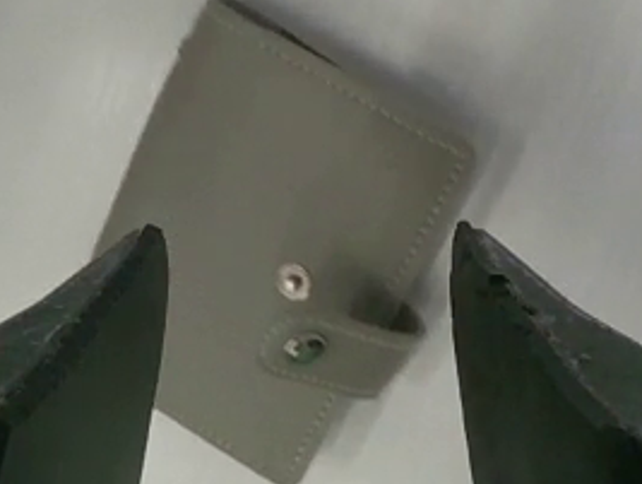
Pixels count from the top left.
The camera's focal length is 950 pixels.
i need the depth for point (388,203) 21.8 cm
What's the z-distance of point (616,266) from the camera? 21.9 cm
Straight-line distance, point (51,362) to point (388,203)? 13.2 cm
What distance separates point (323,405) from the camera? 24.4 cm
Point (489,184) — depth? 22.4 cm
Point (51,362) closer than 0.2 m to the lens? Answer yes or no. yes
